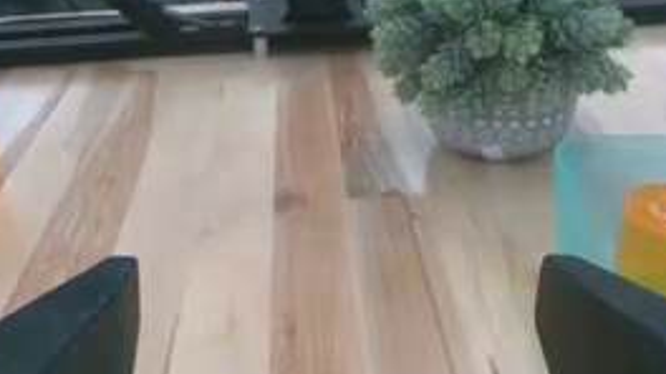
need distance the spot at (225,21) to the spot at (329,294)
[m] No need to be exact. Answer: It comes to 0.43m.
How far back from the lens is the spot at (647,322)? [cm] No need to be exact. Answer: The camera is 9cm from the spot at (647,322).
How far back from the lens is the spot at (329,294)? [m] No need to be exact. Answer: Maybe 0.41m.
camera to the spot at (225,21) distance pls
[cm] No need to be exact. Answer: That's 77cm.
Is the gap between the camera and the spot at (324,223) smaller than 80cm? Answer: Yes.
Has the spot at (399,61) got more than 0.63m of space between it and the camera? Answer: No.
